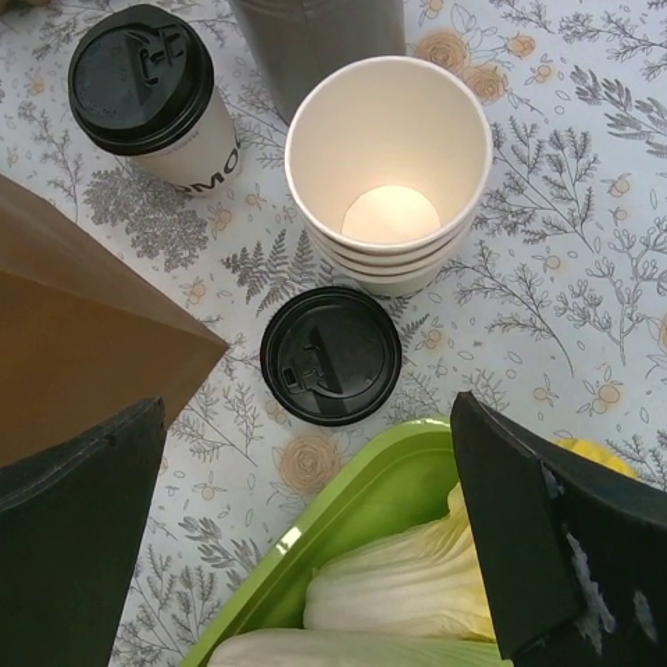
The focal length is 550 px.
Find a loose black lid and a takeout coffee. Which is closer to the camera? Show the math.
Loose black lid: pixel (331, 355), depth ≈ 37.0 cm
Takeout coffee: pixel (153, 97), depth ≈ 30.5 cm
Compare the depths: 30.5 < 37.0
Answer: takeout coffee
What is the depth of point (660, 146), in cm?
36.5
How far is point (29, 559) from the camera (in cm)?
7.9
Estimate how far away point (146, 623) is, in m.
0.388
